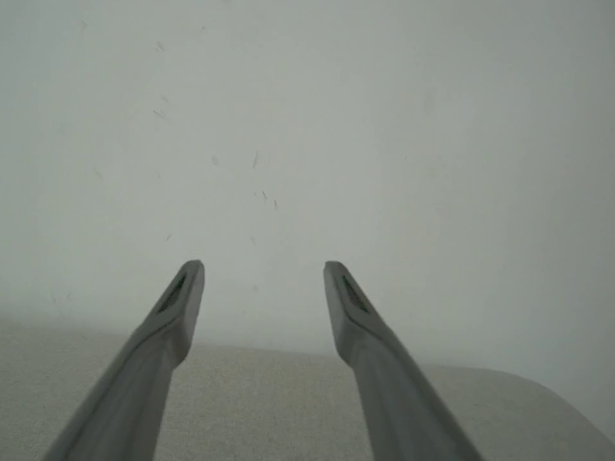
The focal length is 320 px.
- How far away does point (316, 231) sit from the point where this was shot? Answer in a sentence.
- From the lens, point (316, 231) is about 49 centimeters away.
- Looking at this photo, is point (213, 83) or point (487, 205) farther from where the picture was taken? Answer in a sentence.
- Of point (213, 83) and point (487, 205), the camera is farther from point (487, 205).
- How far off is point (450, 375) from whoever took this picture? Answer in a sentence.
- Point (450, 375) sits 45 centimeters from the camera.
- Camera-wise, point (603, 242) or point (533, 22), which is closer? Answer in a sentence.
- Between point (603, 242) and point (533, 22), the lens is nearest to point (533, 22).
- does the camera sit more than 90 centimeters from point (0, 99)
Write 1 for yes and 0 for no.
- 0
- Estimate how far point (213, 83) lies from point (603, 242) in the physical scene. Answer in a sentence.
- The distance of point (603, 242) from point (213, 83) is about 61 centimeters.
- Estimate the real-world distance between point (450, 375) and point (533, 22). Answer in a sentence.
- As the crow flies, point (450, 375) to point (533, 22) is 47 centimeters.
